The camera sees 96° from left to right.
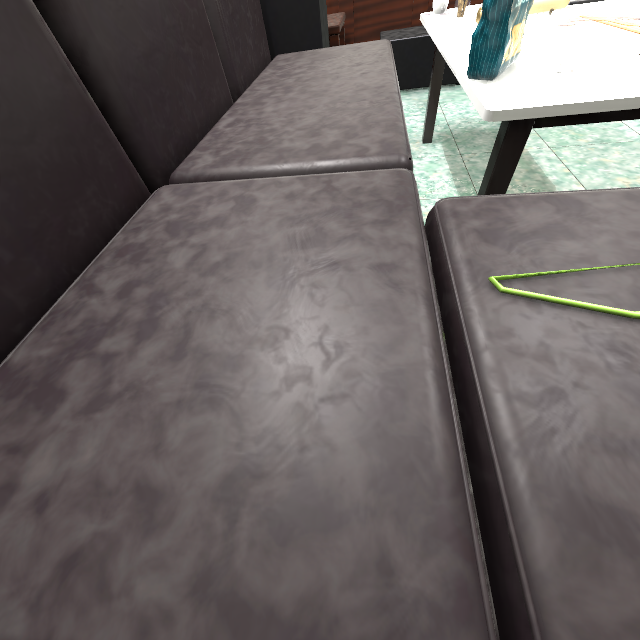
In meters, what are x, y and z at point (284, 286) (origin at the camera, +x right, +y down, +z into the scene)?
(-0.052, -0.049, 0.414)

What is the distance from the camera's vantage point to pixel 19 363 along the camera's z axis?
386 mm

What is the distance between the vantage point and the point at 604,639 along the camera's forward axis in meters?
0.18

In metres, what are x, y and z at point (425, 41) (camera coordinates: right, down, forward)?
(0.721, -1.904, 1.941)

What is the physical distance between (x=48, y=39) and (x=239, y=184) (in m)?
0.35

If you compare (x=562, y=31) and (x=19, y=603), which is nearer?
(x=19, y=603)

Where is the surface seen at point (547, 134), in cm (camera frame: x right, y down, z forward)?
(118.7, -96.8, 148.2)

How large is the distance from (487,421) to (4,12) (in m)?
0.84

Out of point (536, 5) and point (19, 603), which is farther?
point (536, 5)

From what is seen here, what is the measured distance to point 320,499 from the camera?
9.69 inches

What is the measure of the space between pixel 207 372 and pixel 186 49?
39.29 inches

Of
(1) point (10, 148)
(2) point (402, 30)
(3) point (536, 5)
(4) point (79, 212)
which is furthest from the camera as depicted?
(2) point (402, 30)

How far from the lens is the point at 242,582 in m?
0.22

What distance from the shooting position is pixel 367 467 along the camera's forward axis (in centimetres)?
25.7

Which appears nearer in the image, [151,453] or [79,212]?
[151,453]

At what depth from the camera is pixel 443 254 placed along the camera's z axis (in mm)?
436

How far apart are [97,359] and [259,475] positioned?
276 millimetres

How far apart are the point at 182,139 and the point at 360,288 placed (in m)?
0.77

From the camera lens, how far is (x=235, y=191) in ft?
2.01

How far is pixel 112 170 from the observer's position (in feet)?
1.93

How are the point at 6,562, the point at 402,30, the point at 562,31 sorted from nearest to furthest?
the point at 6,562
the point at 562,31
the point at 402,30

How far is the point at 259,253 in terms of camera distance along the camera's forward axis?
470 millimetres

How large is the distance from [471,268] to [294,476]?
342 millimetres
